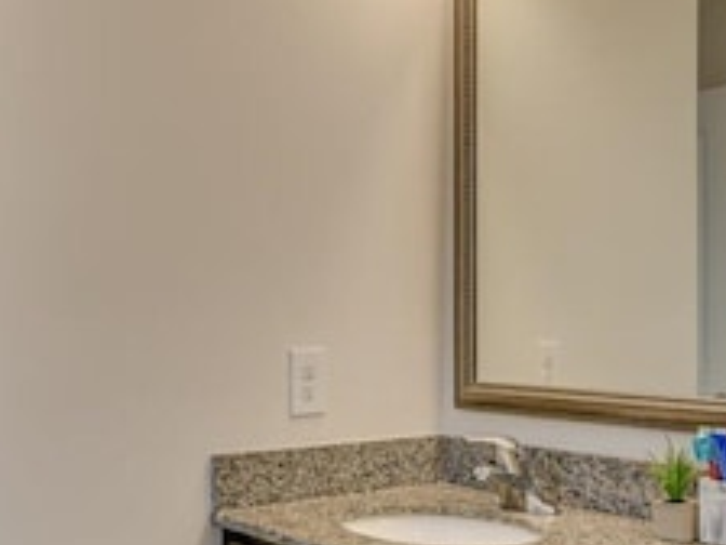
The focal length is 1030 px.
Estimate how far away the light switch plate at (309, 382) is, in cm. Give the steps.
Endpoints: (306, 345), (307, 419)
Actual size ≈ 13.9 cm
Size in pixels = √((307 - 306)² + (419 - 345)²) = 74 px
Depth = focal length · actual size / size in pixels = 1030 · 13.9 / 74 = 193.5 cm
